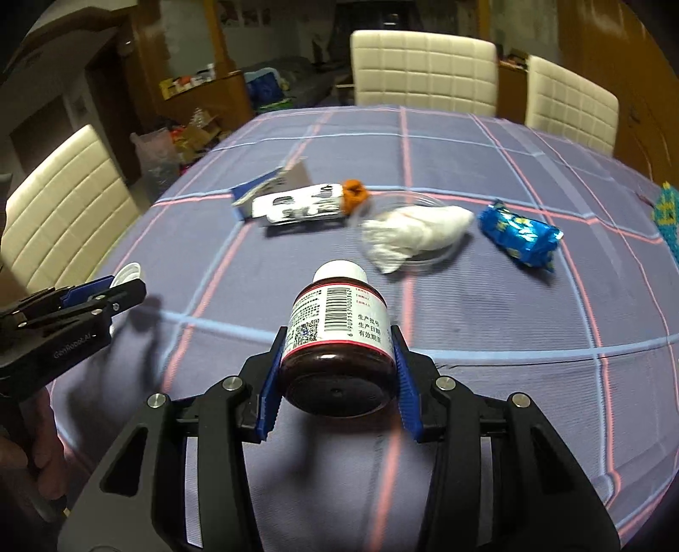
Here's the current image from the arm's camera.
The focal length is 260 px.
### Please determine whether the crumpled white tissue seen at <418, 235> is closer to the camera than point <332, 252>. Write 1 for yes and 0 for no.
1

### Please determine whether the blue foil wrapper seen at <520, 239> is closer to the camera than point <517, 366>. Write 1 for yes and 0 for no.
0

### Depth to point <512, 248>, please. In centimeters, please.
approximately 17.2cm

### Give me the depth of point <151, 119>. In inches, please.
approximately 69.7in

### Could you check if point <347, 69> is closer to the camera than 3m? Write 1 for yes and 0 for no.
0

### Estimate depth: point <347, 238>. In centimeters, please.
approximately 21.1cm

